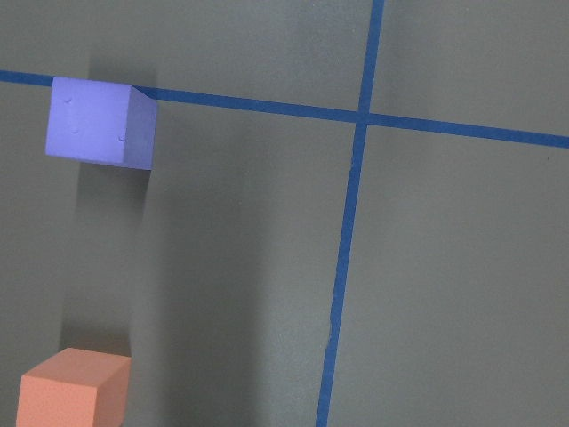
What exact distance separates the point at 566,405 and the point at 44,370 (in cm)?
44.5

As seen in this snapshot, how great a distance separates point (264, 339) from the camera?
368 mm

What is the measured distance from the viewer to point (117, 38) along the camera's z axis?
1.211 feet

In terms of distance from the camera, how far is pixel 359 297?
0.365 meters

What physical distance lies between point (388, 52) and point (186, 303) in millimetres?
287

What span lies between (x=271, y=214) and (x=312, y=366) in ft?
0.463

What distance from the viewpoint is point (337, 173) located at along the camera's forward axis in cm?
36.4

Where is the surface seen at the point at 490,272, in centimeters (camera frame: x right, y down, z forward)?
(18.1, 5.3, 36.1)

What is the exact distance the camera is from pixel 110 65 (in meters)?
0.370

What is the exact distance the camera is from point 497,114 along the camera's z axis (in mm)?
358

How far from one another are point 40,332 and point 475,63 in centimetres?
45.9

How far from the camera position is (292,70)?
1.194 feet

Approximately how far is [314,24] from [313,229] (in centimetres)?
18.1

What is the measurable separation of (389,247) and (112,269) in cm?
25.0

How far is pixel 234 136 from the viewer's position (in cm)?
36.7

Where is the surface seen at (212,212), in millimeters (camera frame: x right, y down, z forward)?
(-64, 0, 368)

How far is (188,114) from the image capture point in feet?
1.206

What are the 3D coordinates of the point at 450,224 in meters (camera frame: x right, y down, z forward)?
(0.146, 0.011, 0.362)
